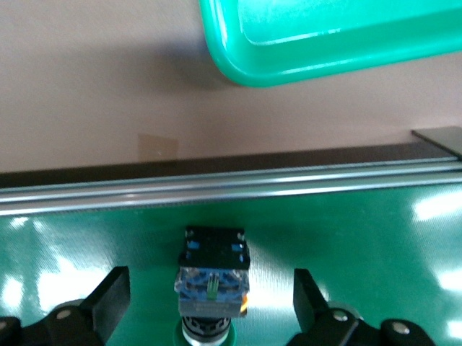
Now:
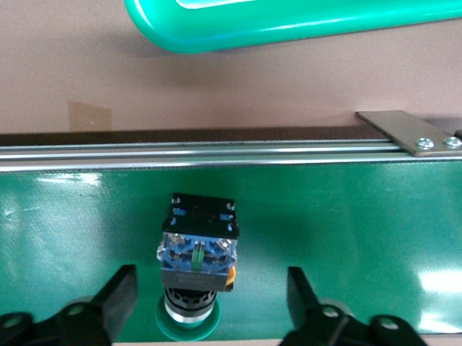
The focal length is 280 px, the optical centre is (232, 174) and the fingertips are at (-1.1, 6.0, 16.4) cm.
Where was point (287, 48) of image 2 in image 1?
[346, 77]
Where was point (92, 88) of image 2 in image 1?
[160, 121]
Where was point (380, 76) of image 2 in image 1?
[437, 96]
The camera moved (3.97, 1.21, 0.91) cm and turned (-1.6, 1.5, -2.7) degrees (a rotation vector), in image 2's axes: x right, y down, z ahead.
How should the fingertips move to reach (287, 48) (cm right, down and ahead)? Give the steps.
In image 1: (346, 77)
Lens distortion: small
Without the rotation = (346, 77) rotated by (1.6, -1.5, 2.7) degrees = (343, 75)
Disparity in x = 343 - 287 = 56 px
Pixels from centre = 343 - 232 = 111 px
Depth = (focal length · move right - pixels from centre · move ahead) / disparity = (280 · 3.97 - 111 · 0.91) / 56 = (1111.6 - 101.01) / 56 = 1010.59 / 56 = 18.0 cm
Right of the camera = (x - centre x) · depth / focal length = (287 - 232) · 18.0 / 280 = 3.5 cm
Down from the camera = (y - centre y) · depth / focal length = (48 - 174) · 18.0 / 280 = -8.1 cm
From the fingertips = (right, down, depth) - fingertips = (3.5, -8.1, 18.0) - (-1.1, 6.0, 16.4) = (4.6, -14.1, 1.6) cm
Would closing now pinch that exact spot? no
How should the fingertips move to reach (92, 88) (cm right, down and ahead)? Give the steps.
In image 1: (160, 121)
Lens distortion: small
Without the rotation = (160, 121) rotated by (1.6, -1.5, 2.7) degrees = (154, 109)
Disparity in x = 154 - 92 = 62 px
Pixels from centre = 154 - 232 = -78 px
Depth = (focal length · move right - pixels from centre · move ahead) / disparity = (280 · 3.97 - (-78) · 0.91) / 62 = (1111.6 - (-70.98)) / 62 = 1182.58 / 62 = 19.1 cm
Right of the camera = (x - centre x) · depth / focal length = (92 - 232) · 19.1 / 280 = -9.6 cm
Down from the camera = (y - centre y) · depth / focal length = (88 - 174) · 19.1 / 280 = -5.9 cm
From the fingertips = (right, down, depth) - fingertips = (-9.6, -5.9, 19.1) - (-1.1, 6.0, 16.4) = (-8.5, -11.9, 2.7) cm
Would closing now pinch that exact spot? no
